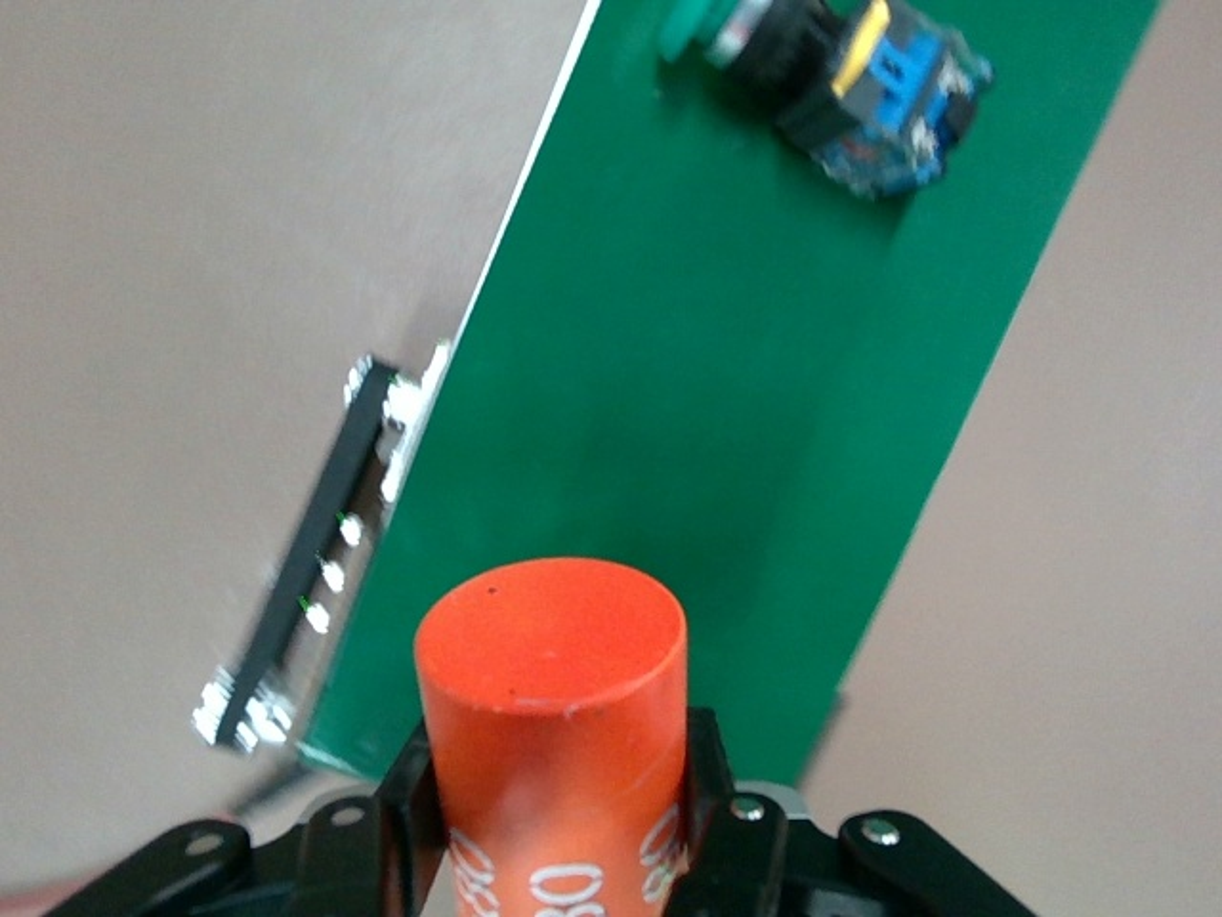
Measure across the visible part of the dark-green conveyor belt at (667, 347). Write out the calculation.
True size ~ 14.5 cm
Opposite edges: (492, 265), (938, 475)
Apparent size = sqrt((938 - 492)**2 + (475 - 265)**2) = 493 px
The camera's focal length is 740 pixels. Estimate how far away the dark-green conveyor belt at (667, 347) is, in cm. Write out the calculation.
Distance = focal length * true size / apparent size = 740 * 14.5 / 493 = 21.8 cm
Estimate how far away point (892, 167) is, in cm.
19.4
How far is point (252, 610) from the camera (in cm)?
27.6
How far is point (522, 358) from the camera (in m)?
0.205
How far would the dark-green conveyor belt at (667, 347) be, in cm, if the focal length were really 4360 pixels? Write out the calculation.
Distance = focal length * true size / apparent size = 4360 * 14.5 / 493 = 128.2 cm
